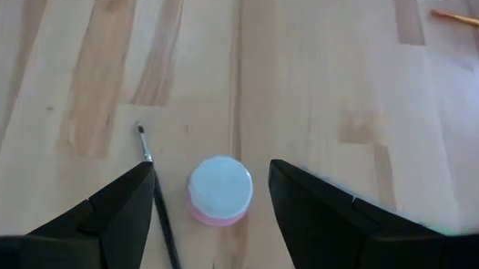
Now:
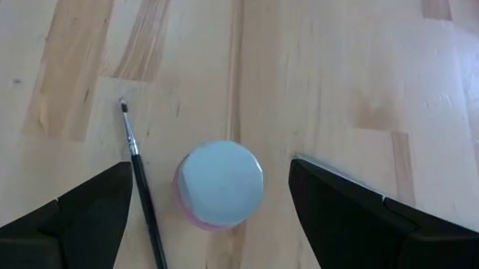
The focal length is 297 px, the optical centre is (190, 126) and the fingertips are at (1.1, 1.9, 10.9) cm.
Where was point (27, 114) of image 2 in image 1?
[58, 136]
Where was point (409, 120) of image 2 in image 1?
[388, 135]
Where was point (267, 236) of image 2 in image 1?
[265, 237]
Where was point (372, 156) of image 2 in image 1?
[357, 167]
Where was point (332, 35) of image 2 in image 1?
[320, 60]
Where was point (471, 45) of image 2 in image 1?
[444, 67]
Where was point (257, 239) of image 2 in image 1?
[257, 239]
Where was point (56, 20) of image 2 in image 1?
[82, 54]
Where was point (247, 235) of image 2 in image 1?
[248, 236]
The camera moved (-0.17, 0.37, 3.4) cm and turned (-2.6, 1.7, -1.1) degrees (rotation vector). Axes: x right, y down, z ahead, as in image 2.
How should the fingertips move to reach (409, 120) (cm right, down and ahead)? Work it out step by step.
Match in image 1: (388, 135)
Lens distortion: small
Without the rotation = (388, 135) rotated by (2.6, -1.7, 1.1) degrees = (375, 125)
Shift in x = 375 - 409 = -34 px
Pixels from centre = 375 - 190 = 185 px
Depth = (focal length * move right - pixels from centre * move ahead) / shift = (297 * (-0.17) - 185 * 3.4) / (-34) = (-50.49 - 629) / (-34) = -679.49 / (-34) = 20.0 cm
Right of the camera ≈ 15.0 cm
Down from the camera ≈ -0.3 cm
Offset = (right, down, depth) - fingertips = (15.0, -0.3, 20.0) - (1.1, 1.9, 10.9) = (13.9, -2.2, 9.1) cm
Between the fingers? no
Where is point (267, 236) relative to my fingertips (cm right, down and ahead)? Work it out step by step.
Match in image 1: (265, 237)
Lens distortion: small
Without the rotation = (265, 237) rotated by (2.6, -1.7, 1.1) degrees = (253, 222)
Shift in x = 253 - 267 = -14 px
Pixels from centre = 253 - 190 = 63 px
Depth = (focal length * move right - pixels from centre * move ahead) / shift = (297 * (-0.17) - 63 * 3.4) / (-14) = (-50.49 - 214.2) / (-14) = -264.69 / (-14) = 18.9 cm
Right of the camera = (x - centre x) * depth / focal length = (267 - 190) * 18.9 / 297 = 4.9 cm
Down from the camera = (y - centre y) * depth / focal length = (236 - 126) * 18.9 / 297 = 7.0 cm
Offset = (right, down, depth) - fingertips = (4.9, 7.0, 18.9) - (1.1, 1.9, 10.9) = (3.8, 5.1, 8.0) cm
Between the fingers? no
